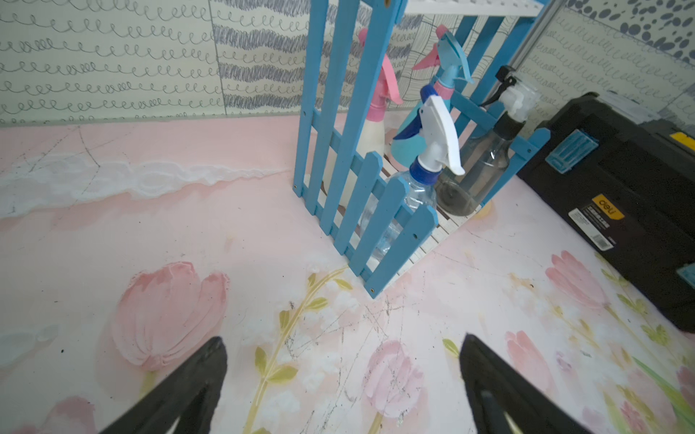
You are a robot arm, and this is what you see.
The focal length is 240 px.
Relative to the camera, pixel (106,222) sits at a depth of 31.0 centimeters.
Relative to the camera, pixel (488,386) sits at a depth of 7.8 centimeters.
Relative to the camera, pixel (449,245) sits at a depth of 41.3 centimeters.
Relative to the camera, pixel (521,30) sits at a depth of 33.5 centimeters.
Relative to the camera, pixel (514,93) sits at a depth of 32.0 centimeters.
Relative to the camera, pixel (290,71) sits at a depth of 49.5 centimeters.
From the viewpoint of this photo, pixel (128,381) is 22.9 centimeters away.
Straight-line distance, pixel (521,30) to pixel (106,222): 60.2 centimeters.
